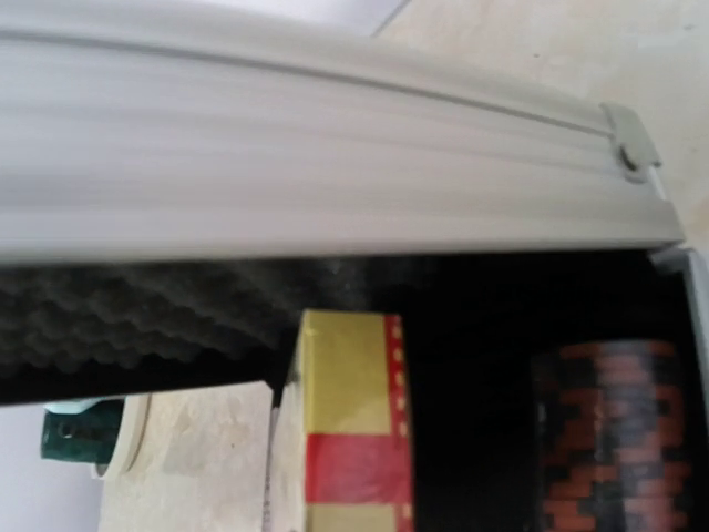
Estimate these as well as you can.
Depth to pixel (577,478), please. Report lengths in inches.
4.6 inches
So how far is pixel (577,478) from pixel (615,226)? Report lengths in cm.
5.7 centimeters
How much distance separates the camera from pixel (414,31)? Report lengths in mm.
309 millimeters
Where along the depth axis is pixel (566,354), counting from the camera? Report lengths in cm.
13.1 centimeters
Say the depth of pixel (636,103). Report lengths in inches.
6.9 inches
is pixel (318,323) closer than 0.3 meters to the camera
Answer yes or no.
Yes
